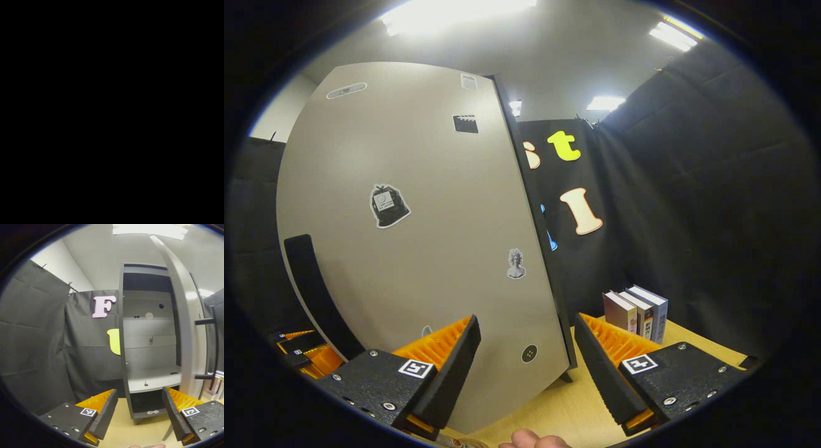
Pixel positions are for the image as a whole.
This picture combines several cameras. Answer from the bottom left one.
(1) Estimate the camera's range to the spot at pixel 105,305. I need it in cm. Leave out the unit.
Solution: 129.1
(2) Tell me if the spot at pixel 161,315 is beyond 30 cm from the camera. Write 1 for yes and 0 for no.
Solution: 1
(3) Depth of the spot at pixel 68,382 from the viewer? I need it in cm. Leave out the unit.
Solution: 96.8
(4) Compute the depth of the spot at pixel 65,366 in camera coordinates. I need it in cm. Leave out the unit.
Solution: 103.5
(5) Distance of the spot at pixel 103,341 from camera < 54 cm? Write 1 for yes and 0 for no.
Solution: 0
